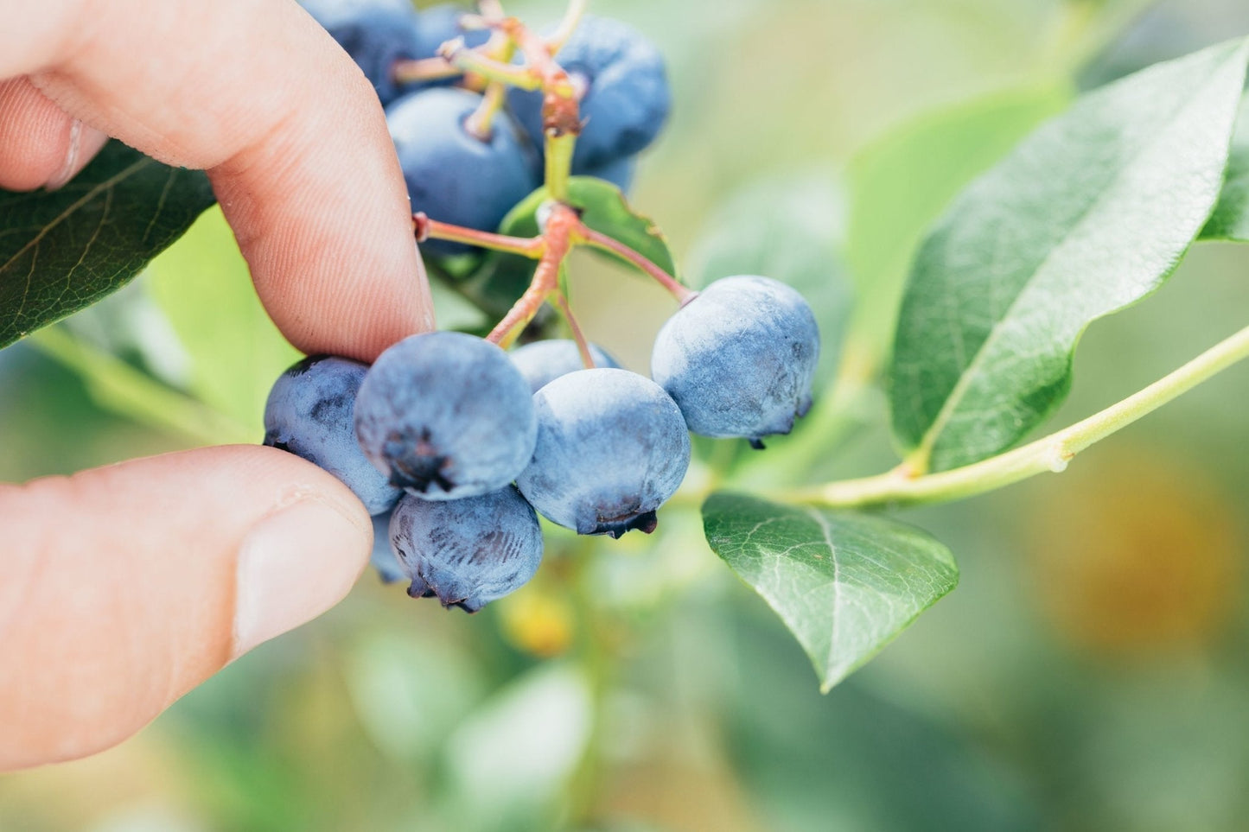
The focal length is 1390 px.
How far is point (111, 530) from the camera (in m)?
0.12
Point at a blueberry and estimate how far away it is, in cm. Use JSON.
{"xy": [446, 416], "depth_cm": 11.2}
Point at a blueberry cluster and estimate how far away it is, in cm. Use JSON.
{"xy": [538, 430], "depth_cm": 12.0}
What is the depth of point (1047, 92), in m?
0.17
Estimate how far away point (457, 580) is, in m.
0.12
